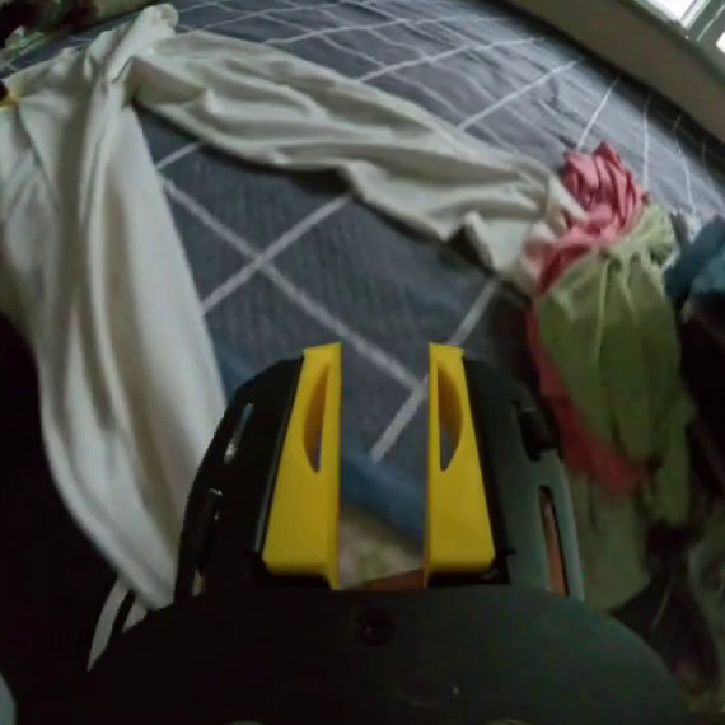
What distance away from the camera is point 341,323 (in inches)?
11.41

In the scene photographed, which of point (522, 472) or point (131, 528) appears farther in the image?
point (131, 528)

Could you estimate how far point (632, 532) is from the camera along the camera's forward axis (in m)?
0.24

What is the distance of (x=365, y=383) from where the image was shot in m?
0.27

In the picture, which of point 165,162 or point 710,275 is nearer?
point 710,275

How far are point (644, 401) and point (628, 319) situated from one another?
6.7 cm

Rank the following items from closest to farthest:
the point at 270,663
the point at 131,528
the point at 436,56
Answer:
the point at 270,663, the point at 131,528, the point at 436,56

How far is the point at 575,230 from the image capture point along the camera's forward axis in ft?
1.22

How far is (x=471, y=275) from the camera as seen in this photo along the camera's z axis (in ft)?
1.13

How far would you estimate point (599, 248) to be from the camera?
0.29m

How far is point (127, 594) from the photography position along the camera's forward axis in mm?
175

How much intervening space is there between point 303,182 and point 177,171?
135mm

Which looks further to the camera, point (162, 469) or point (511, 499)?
point (162, 469)

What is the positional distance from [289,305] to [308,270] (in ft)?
0.13

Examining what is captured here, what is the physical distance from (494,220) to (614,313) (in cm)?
19.7

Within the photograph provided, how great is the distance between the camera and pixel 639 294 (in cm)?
23.6

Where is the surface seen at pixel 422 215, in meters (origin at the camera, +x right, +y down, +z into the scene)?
(0.062, -0.155, 0.354)

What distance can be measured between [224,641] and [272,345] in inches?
9.30

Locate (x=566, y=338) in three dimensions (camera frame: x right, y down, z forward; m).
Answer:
(0.167, -0.019, 0.262)

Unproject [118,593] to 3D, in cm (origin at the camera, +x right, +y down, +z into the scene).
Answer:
(-15.9, 14.6, 17.2)

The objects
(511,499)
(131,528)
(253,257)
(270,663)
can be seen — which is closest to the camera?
(270,663)

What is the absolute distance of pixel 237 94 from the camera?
37.7 cm

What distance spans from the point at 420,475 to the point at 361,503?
0.155 ft
